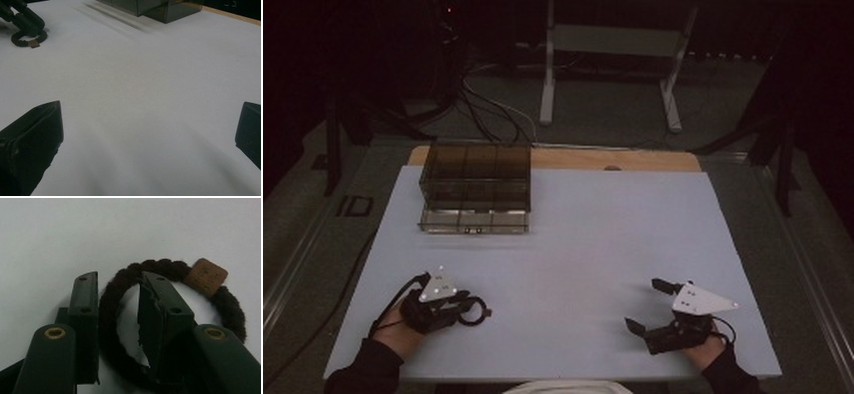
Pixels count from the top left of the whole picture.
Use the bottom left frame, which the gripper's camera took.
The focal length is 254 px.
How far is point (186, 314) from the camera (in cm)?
7.1
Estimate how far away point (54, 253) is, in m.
0.128
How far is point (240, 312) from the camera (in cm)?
10.7
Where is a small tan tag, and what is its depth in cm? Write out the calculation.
Position in the image: (205, 275)
Endpoints: (191, 269), (220, 286)
Apparent size = sqrt((220 - 191)^2 + (286 - 269)^2) = 34 px
Physical size: about 1.4 cm
Depth = focal length * physical size / apparent size = 254 * 1.4 / 34 = 10.5 cm
